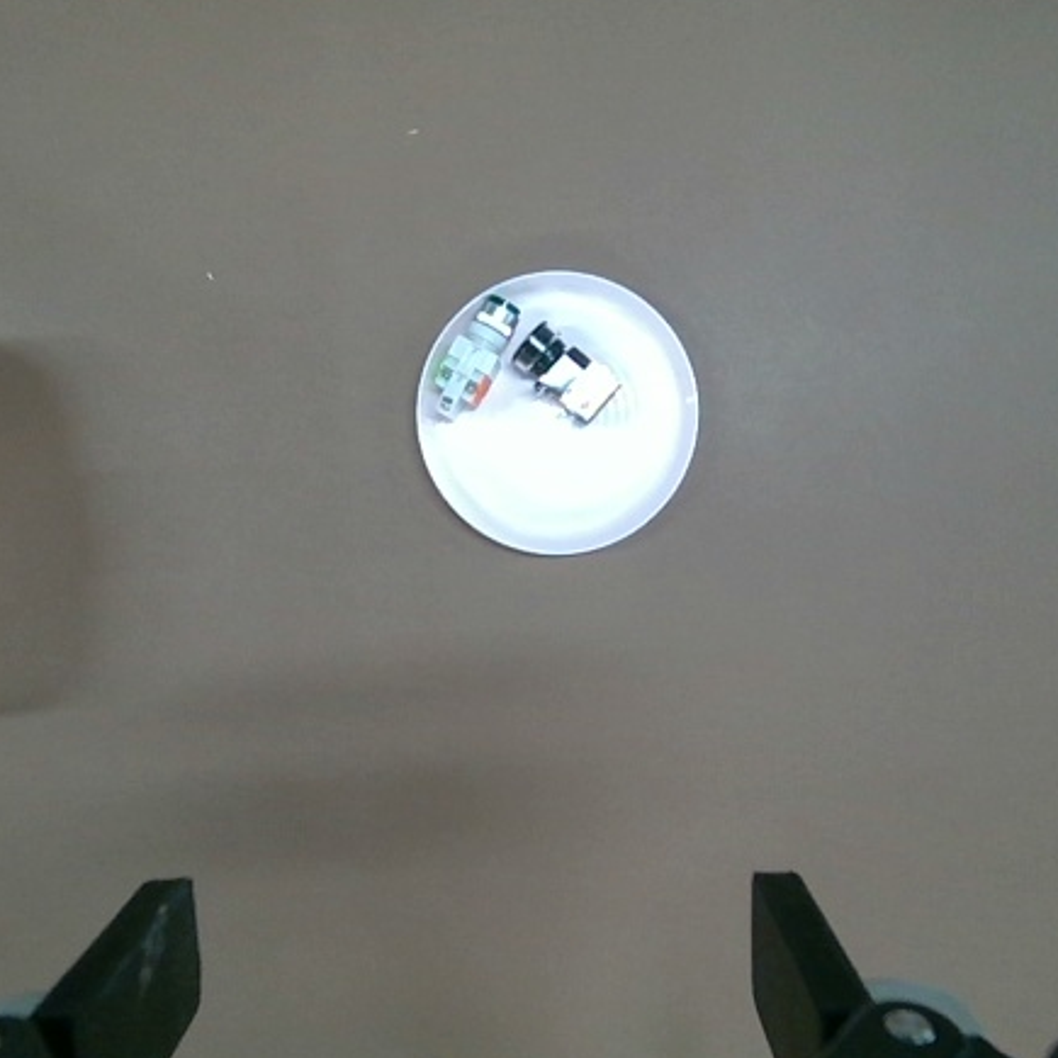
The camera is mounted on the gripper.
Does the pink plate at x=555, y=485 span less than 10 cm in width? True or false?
false

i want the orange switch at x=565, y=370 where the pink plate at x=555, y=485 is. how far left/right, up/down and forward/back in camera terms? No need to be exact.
1 cm left; 7 cm down; 1 cm forward

